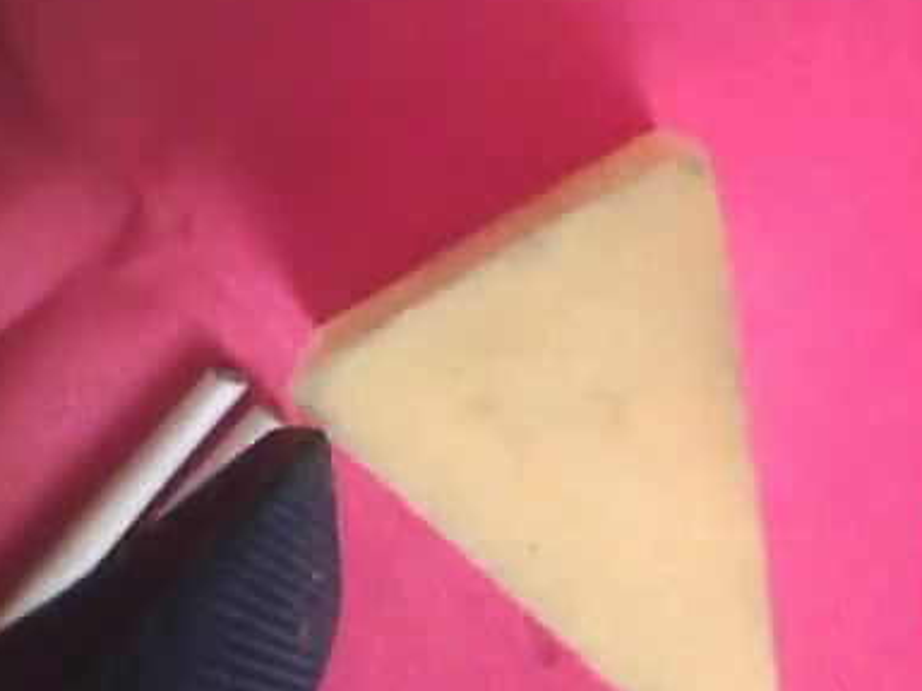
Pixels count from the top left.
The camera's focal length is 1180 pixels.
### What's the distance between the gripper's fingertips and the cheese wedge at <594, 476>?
~8 millimeters

